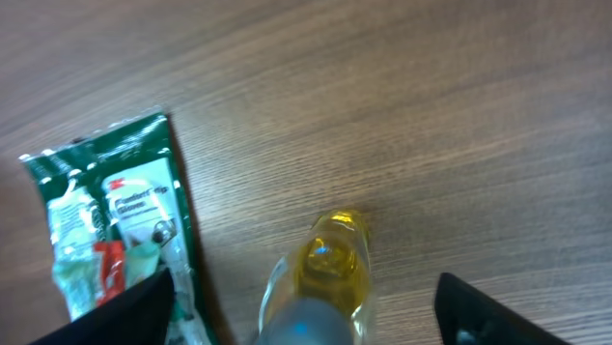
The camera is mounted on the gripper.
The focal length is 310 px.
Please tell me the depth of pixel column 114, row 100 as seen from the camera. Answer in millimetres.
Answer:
Pixel column 114, row 100 sits about 280 millimetres away.
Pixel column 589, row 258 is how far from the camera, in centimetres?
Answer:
Estimated at 21.1 centimetres.
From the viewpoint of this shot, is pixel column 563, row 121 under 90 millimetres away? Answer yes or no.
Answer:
No
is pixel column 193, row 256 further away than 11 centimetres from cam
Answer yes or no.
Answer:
Yes
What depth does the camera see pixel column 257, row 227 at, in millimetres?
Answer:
Maybe 255 millimetres.
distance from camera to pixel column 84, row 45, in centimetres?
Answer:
Approximately 28.7 centimetres.
